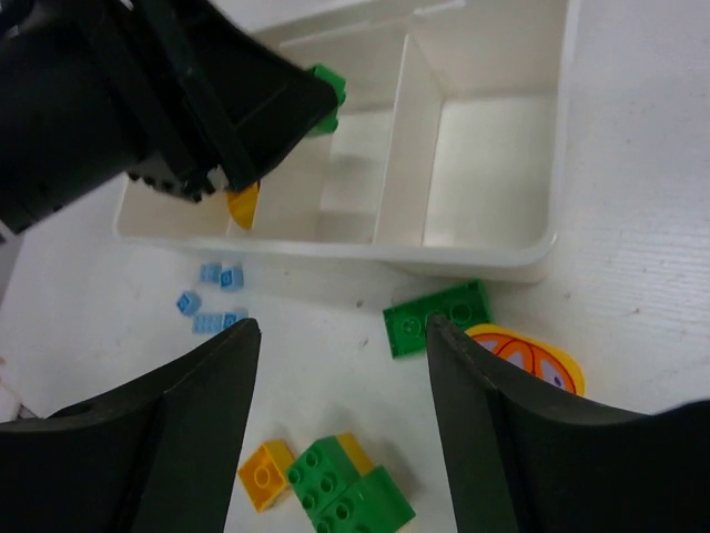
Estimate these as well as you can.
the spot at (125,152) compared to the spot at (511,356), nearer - the spot at (125,152)
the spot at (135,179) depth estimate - 20 cm
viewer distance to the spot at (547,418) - 6 cm
